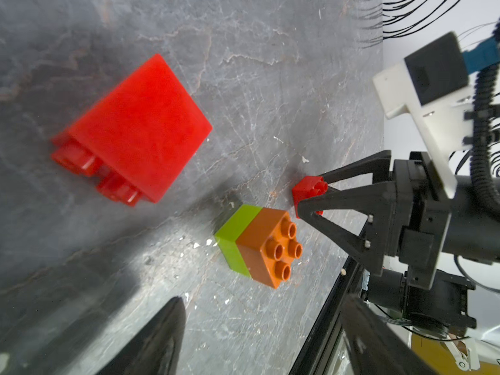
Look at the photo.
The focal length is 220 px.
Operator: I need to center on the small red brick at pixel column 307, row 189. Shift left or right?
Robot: To bring the tool in line with the small red brick at pixel column 307, row 189, nudge it right.
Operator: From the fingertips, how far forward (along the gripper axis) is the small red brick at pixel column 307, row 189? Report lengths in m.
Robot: Counting only the direction the gripper points, the small red brick at pixel column 307, row 189 is ahead of the jaw tips by 0.12 m.
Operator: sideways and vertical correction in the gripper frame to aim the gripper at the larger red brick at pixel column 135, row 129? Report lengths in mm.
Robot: Aligning the claw with the larger red brick at pixel column 135, row 129 in gripper coordinates takes 41 mm left and 71 mm up.
